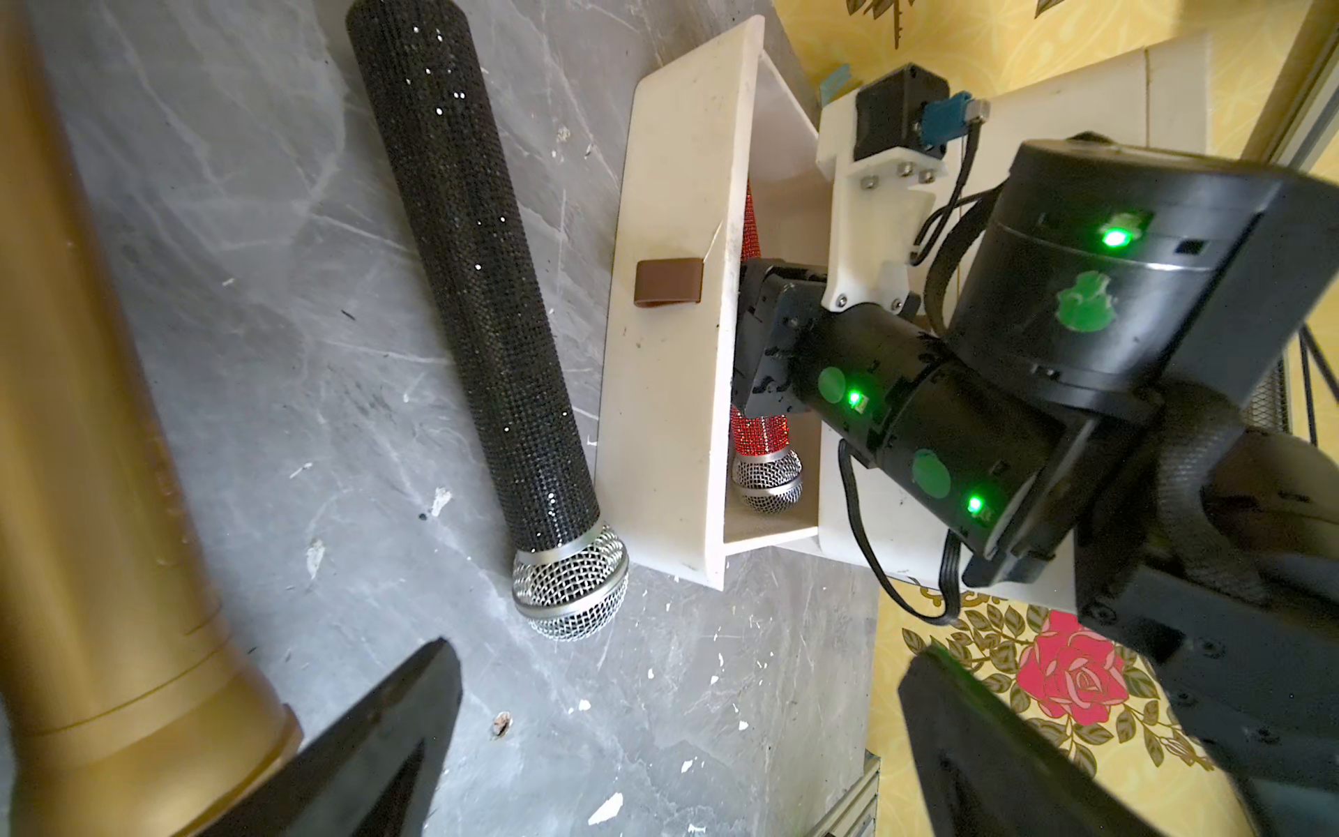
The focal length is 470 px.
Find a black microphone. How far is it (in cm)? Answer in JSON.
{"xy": [411, 39], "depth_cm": 15.4}
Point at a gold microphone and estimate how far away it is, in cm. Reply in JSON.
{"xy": [150, 725], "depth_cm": 10.5}
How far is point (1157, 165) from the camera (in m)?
0.110
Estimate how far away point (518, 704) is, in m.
0.222
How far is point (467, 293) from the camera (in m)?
0.172
